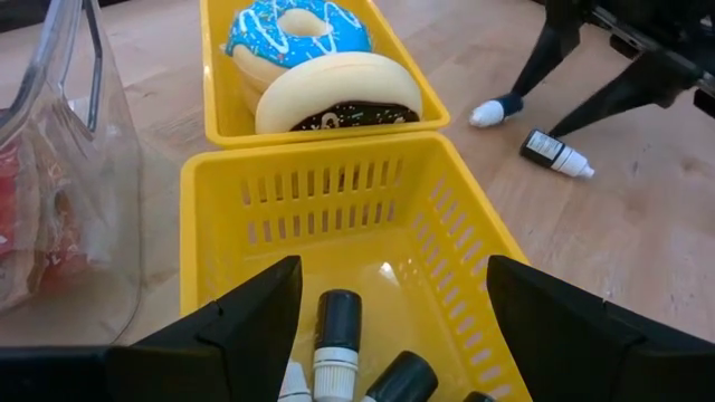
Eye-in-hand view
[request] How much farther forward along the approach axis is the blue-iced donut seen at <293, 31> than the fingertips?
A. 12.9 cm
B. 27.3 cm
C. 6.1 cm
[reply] A
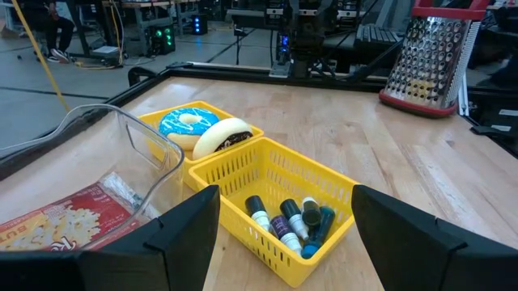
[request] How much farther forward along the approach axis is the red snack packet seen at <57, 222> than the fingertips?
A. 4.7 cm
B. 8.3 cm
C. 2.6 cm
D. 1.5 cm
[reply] B
